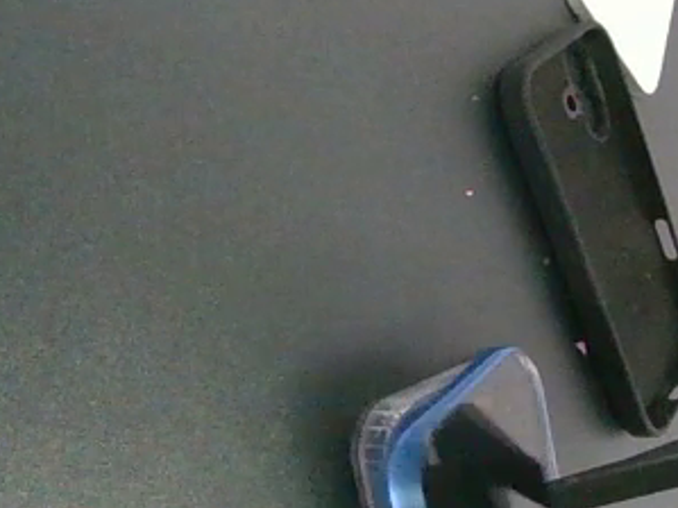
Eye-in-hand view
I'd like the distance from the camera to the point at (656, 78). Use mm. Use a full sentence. Along the camera's viewing axis, the point at (656, 78) is 370 millimetres out.
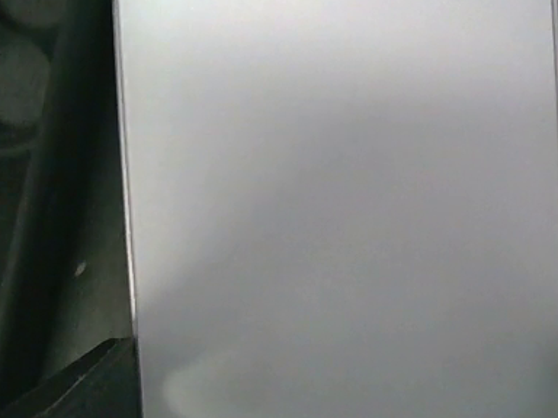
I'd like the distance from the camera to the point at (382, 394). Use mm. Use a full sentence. Along the camera's viewing axis, the point at (382, 394) is 89 millimetres out.
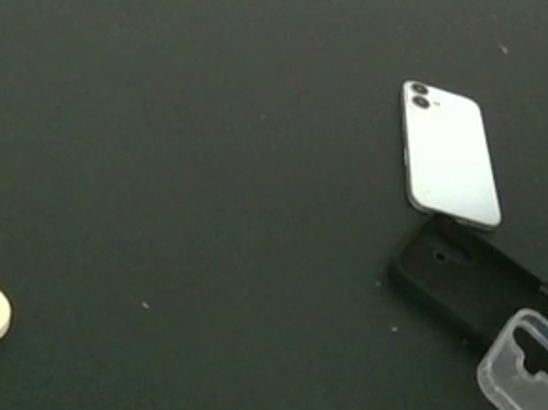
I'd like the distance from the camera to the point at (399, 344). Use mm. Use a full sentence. Along the camera's viewing axis, the point at (399, 344) is 441 millimetres out.
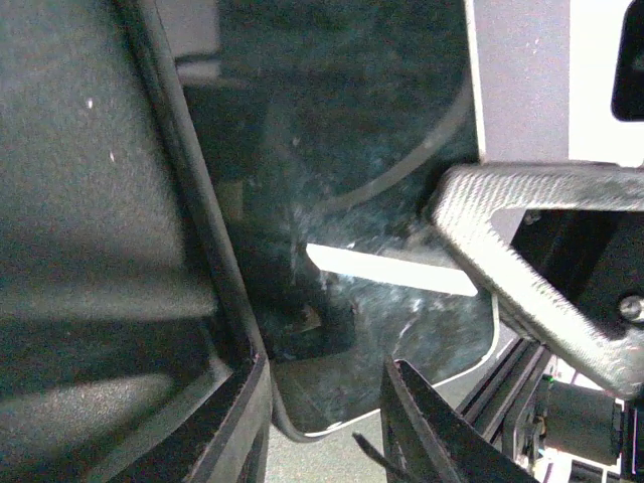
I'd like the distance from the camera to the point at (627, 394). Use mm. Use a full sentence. Along the camera's viewing axis, the point at (627, 394) is 106 millimetres out.
